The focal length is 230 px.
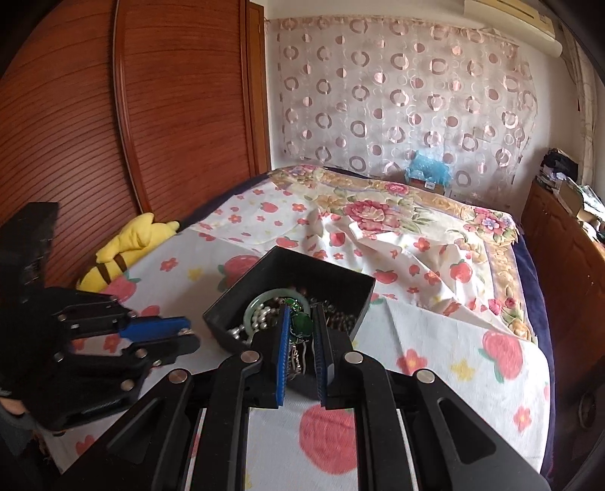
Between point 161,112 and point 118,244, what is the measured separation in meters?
0.55

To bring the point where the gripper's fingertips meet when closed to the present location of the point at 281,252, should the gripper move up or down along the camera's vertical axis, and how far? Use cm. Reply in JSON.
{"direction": "up", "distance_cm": 3.9}

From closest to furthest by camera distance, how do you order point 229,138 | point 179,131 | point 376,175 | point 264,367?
point 264,367
point 179,131
point 229,138
point 376,175

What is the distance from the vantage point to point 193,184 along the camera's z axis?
3.103ft

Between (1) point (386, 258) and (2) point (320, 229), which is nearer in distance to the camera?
(1) point (386, 258)

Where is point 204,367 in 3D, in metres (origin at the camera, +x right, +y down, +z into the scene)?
(-0.104, 0.121, 0.213)

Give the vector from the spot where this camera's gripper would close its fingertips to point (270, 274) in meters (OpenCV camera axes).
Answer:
(-0.039, -0.012, 0.157)

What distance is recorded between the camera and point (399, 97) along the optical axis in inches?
55.08

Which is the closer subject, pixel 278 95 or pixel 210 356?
pixel 210 356

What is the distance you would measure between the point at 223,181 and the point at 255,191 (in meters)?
0.20

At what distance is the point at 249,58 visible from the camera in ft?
2.94

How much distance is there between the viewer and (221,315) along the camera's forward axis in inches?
8.85

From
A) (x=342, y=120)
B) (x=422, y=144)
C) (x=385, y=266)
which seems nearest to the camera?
(x=385, y=266)

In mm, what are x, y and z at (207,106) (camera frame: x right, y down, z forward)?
(-429, -677, 841)

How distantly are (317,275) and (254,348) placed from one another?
0.18 metres

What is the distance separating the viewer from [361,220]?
3.158ft

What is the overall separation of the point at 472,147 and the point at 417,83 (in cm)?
65.8

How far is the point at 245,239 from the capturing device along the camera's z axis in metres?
0.76

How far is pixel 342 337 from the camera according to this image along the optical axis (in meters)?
0.10

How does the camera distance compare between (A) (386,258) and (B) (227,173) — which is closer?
(A) (386,258)

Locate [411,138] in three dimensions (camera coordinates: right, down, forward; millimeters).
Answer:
(894, -944, 1565)

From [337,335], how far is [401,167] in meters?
2.01

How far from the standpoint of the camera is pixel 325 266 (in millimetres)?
255

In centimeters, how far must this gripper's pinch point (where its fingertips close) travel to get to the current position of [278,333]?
3.5

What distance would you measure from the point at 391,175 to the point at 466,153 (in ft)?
2.33

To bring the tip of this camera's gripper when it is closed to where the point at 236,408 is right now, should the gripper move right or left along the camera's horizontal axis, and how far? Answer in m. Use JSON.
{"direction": "left", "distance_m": 0.020}

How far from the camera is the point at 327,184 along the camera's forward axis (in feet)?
4.08
